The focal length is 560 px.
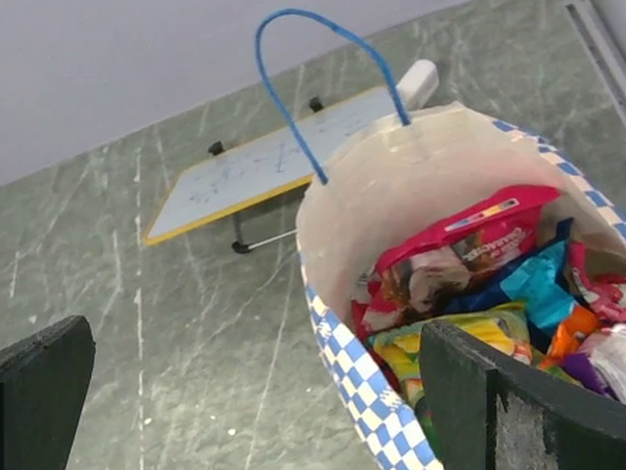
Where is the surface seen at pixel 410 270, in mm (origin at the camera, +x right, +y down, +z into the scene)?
(71, 27, 412)

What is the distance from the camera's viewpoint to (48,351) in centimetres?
11.8

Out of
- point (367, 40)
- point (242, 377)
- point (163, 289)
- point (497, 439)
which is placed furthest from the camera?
point (367, 40)

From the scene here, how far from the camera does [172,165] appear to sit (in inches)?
31.22

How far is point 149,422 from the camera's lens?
2.057 ft

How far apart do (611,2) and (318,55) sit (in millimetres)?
360

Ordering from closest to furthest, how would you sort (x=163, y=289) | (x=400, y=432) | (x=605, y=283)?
(x=400, y=432)
(x=605, y=283)
(x=163, y=289)

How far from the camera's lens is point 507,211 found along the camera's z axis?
0.414 meters

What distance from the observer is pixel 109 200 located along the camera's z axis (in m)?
0.805

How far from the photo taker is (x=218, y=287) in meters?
0.677

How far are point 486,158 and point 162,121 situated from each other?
56.9cm

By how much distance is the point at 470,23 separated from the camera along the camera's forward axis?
0.730 meters

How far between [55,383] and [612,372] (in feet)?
1.295

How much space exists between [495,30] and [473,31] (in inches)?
1.06

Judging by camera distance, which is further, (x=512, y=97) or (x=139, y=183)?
(x=139, y=183)

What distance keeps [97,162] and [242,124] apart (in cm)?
24.9

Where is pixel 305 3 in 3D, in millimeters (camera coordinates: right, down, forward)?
(-10, -294, 717)

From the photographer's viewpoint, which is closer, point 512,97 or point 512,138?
point 512,138

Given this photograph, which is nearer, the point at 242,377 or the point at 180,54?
the point at 242,377

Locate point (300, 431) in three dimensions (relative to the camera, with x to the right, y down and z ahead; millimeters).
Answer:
(-13, 205, 568)

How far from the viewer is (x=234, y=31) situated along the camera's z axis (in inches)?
29.01

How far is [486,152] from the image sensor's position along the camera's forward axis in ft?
1.327

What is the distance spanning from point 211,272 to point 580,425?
0.637 metres
